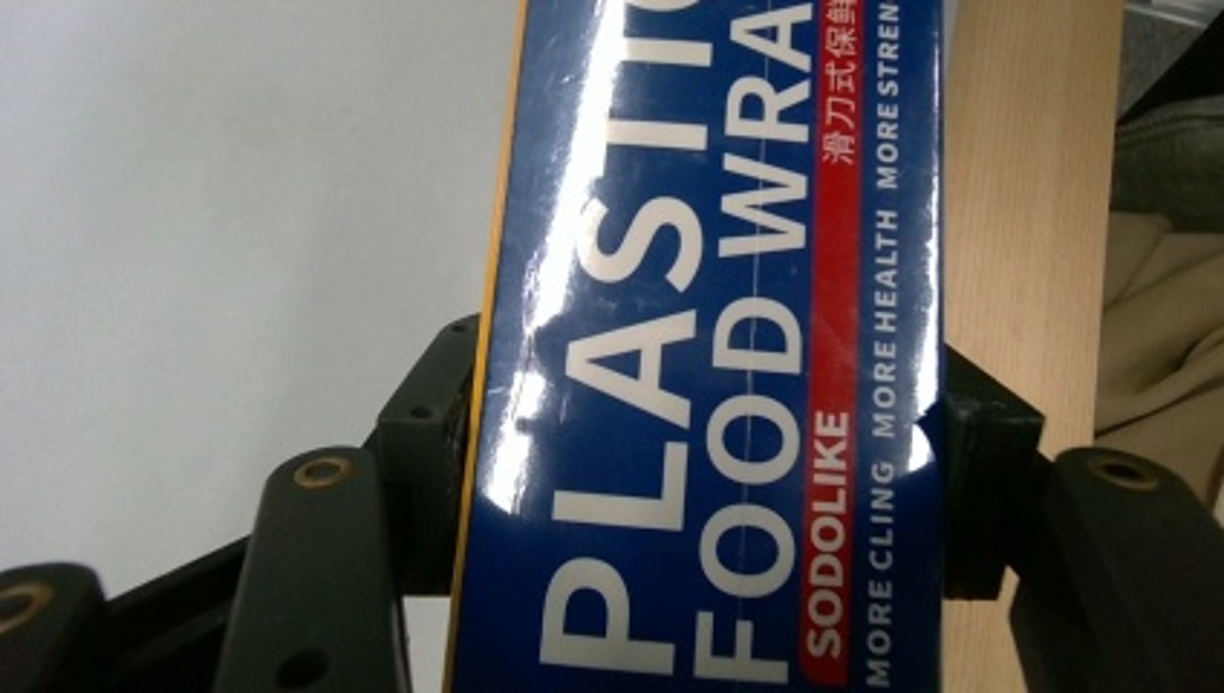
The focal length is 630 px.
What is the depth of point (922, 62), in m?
0.077
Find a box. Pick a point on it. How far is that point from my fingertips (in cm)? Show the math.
Where the fingertips would meet: pixel (668, 358), depth ≈ 11.2 cm
Box: pixel (702, 526), depth ≈ 7.0 cm
Ahead = object depth - fingertip depth = 7.0 - 11.2 = -4.2 cm
Right of the fingertips ≈ 0.0 cm
Down from the fingertips ≈ 1.8 cm
Distance = √(ahead² + right² + down²) = √((-4.2)² + 0.0² + 1.8²) = 4.6 cm
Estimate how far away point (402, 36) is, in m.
0.200
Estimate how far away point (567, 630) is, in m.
0.069
